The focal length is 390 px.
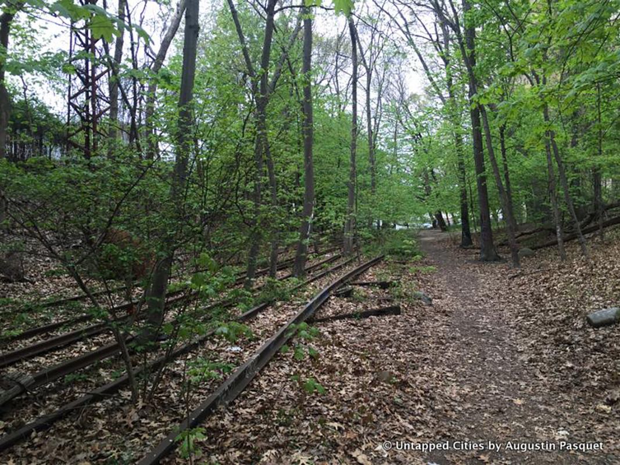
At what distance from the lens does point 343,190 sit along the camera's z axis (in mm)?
24359

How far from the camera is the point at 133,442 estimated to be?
380cm

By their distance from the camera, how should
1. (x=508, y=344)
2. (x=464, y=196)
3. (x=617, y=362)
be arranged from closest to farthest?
(x=617, y=362) → (x=508, y=344) → (x=464, y=196)

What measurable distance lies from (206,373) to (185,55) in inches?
203

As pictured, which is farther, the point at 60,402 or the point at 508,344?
the point at 508,344

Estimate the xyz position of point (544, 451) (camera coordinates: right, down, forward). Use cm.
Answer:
(243, 227, 399)

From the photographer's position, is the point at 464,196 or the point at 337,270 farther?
the point at 464,196

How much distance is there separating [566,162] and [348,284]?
10111 millimetres

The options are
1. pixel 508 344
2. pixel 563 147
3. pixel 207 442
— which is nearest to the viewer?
pixel 207 442

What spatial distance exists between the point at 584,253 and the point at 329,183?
14377mm

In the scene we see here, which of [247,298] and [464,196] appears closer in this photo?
[247,298]

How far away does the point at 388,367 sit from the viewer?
6121 mm

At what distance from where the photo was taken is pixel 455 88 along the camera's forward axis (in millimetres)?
13047

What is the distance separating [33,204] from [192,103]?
2.03m

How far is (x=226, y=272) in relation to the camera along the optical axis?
12.3 feet

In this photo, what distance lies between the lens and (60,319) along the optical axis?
7746mm

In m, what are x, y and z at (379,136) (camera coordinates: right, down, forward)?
(5.24, -7.23, 28.98)

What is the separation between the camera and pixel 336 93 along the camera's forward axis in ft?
87.4

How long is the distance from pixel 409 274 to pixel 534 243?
302 inches

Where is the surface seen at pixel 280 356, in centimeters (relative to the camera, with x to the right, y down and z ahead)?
(-47, 199, 618)

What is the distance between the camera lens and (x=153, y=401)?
14.6ft

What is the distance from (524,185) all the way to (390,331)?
14832mm

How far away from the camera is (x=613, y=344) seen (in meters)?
5.84
